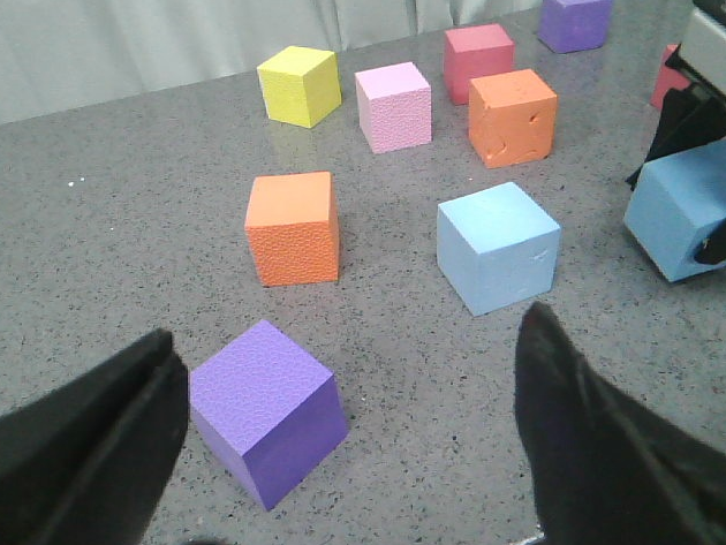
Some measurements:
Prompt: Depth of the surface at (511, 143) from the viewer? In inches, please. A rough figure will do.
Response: 20 in

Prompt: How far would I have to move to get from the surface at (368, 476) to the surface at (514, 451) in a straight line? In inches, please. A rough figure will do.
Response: 3 in

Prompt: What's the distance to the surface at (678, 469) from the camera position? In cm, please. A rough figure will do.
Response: 7 cm

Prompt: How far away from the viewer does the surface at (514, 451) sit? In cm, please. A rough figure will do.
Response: 32 cm

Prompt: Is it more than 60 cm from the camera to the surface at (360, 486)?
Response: no

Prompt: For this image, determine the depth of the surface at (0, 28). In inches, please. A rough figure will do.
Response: 24 in

